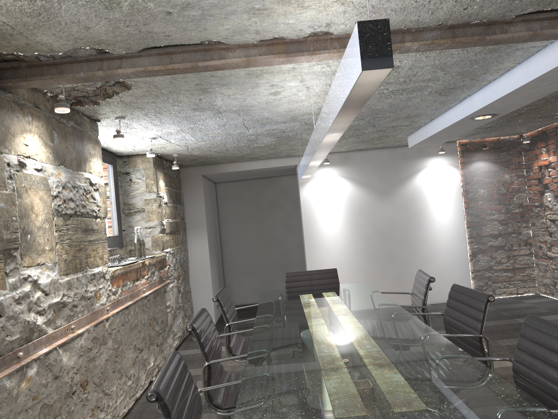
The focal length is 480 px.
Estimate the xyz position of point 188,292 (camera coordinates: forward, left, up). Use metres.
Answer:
(6.29, 1.17, -1.08)

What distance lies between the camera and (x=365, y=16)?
81.8 inches

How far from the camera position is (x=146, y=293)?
416cm

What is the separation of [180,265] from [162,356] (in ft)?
4.52

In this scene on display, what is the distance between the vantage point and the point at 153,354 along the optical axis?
14.4 feet

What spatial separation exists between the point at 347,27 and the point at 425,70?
101 centimetres

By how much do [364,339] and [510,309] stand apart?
3.84 m

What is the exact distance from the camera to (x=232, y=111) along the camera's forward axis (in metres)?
3.60

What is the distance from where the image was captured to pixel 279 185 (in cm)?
788

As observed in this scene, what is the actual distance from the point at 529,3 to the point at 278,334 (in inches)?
77.2

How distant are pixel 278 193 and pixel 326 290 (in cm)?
408

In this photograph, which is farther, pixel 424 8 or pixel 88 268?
pixel 88 268

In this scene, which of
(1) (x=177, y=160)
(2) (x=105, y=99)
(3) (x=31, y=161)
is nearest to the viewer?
(3) (x=31, y=161)

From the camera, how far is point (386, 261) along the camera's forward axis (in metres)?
6.50

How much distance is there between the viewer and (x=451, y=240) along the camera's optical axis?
651 centimetres

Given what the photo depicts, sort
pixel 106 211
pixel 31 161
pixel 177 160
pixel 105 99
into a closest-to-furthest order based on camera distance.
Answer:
pixel 31 161, pixel 105 99, pixel 106 211, pixel 177 160

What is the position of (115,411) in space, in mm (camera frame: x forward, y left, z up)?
(3291, 1112, -1375)

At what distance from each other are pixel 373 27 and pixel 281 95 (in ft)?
7.27

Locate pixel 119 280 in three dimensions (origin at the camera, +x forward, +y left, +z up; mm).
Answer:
(3612, 1196, -532)

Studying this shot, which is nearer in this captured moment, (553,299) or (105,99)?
(105,99)

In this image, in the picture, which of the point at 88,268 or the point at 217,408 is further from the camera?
the point at 88,268

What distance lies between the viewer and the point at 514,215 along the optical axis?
16.9 ft

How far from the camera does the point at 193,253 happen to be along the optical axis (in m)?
6.49
